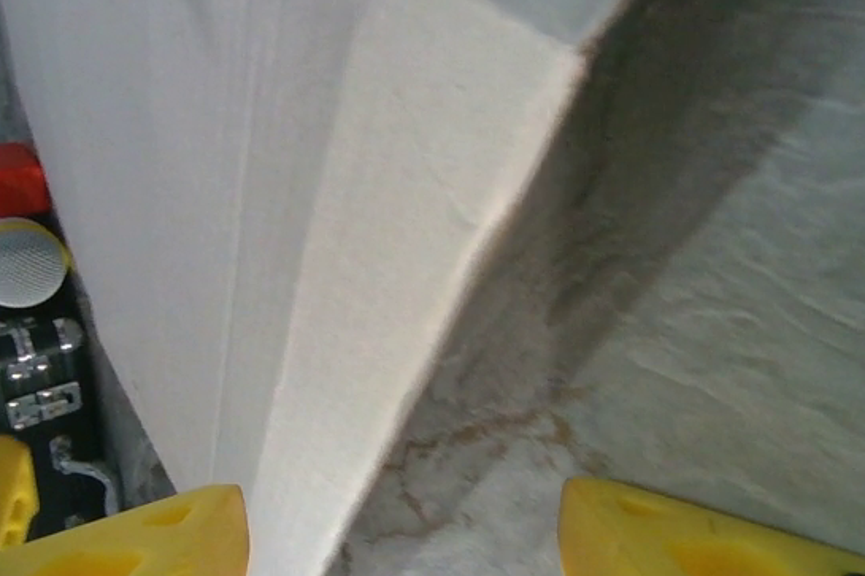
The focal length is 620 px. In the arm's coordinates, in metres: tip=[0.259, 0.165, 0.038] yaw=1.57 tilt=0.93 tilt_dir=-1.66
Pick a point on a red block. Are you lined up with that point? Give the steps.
Red block: at (8, 172)
Spot straight below the gripper: (511, 452)
Gap right in the image ≈ -0.372 m
Gap up in the image ≈ -0.002 m
Image right, in the arm's axes = (cos(yaw), sin(yaw)) = (cos(1.57), sin(1.57)) = (0.001, 1.000)
Image up, in the arm's axes = (-sin(yaw), cos(yaw)) = (-1.000, 0.001)
Move = gap right * image right + gap up * image up = -0.372 * (0.001, 1.000) + (-0.002) * (-1.000, 0.001) = (0.002, -0.372) m
Goal = tip + move = (0.259, 0.165) + (0.002, -0.372) = (0.261, -0.207) m
Distance to move = sqrt(0.002^2 + (-0.372)^2) = 0.372 m
Lined up (within 0.02 m)? 0.372 >= 0.02, so no
